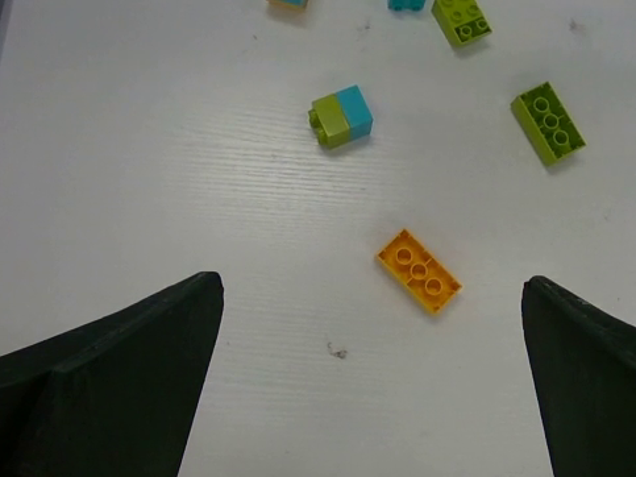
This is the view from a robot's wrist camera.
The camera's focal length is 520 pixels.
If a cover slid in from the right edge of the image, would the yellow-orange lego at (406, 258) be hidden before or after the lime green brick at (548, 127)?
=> after
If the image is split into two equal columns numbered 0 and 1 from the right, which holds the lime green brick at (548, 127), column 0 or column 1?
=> column 0
